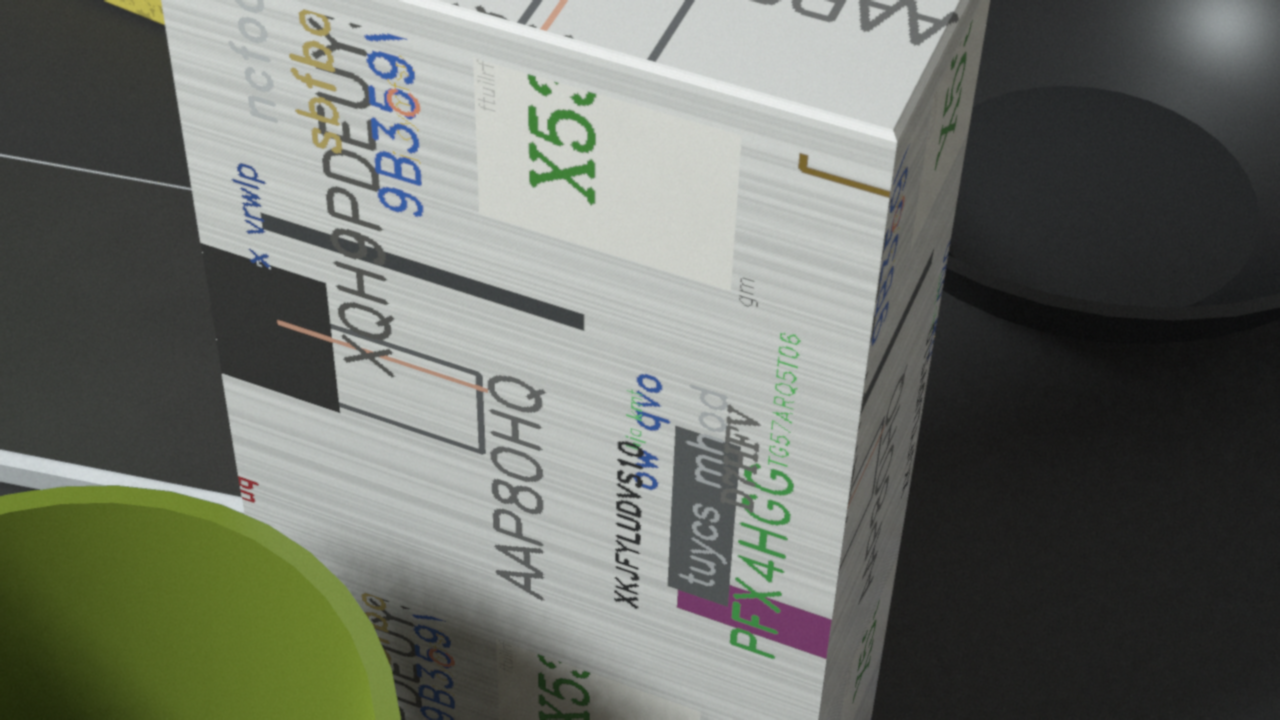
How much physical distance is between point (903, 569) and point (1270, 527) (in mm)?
68

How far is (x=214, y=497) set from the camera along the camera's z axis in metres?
0.412

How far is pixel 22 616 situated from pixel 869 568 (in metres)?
0.115

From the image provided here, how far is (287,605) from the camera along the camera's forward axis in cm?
30.5

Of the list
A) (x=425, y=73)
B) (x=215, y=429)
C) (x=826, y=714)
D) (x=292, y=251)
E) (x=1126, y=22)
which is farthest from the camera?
(x=1126, y=22)

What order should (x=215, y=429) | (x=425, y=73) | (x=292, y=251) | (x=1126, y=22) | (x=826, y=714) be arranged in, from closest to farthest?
1. (x=425, y=73)
2. (x=292, y=251)
3. (x=826, y=714)
4. (x=215, y=429)
5. (x=1126, y=22)

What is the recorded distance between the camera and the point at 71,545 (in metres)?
0.310

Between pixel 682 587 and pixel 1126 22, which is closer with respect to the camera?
pixel 682 587

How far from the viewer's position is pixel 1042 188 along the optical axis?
47.6 centimetres

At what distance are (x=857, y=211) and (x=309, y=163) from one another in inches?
2.78

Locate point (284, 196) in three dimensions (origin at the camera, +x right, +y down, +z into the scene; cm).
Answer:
(-4.4, -2.0, 28.9)

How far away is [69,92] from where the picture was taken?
0.496 m

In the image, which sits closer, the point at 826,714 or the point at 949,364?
the point at 826,714

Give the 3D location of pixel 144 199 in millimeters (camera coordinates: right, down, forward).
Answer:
(-98, -32, 462)

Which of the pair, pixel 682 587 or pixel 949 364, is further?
pixel 949 364

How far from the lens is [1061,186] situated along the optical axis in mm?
477

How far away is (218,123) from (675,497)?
0.074m

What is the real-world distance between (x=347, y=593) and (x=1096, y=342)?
0.203 metres

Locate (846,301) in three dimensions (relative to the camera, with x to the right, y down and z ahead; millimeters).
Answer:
(23, -7, 263)

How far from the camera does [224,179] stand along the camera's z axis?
291 millimetres

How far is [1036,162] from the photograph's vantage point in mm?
482

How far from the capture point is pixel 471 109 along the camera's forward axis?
0.265 meters

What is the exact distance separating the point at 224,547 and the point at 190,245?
0.159 m
